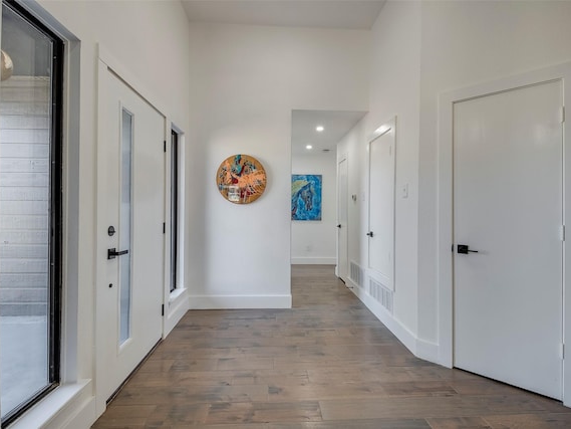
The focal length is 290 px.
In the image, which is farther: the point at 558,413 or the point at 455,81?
the point at 455,81

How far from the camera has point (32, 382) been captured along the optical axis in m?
1.42

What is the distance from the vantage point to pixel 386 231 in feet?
10.4

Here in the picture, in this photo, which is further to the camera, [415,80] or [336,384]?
[415,80]

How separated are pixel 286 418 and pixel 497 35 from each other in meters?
2.97

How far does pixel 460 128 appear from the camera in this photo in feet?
7.54

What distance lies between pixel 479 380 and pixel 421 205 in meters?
1.35

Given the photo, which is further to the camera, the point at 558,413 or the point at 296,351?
the point at 296,351

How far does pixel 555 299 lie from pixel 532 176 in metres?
0.83

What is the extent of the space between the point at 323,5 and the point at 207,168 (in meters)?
2.24

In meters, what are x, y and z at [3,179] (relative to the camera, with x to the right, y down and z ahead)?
(-1.23, -0.15, 1.28)

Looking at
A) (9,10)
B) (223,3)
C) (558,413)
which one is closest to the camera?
(9,10)

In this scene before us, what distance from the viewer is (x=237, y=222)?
3599mm

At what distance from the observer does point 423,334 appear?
95.8 inches

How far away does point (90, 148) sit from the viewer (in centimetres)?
162

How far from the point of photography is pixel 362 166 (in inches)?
159

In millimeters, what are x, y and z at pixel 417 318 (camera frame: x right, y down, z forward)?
(1115, 878, 2462)

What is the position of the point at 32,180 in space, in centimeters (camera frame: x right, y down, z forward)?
(-122, -16, 141)

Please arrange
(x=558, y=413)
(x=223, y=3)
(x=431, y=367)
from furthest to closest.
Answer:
1. (x=223, y=3)
2. (x=431, y=367)
3. (x=558, y=413)

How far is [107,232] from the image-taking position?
5.92 ft

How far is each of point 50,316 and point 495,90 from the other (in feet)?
10.3

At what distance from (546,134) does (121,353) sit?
3217 mm

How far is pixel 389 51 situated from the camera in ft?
10.1
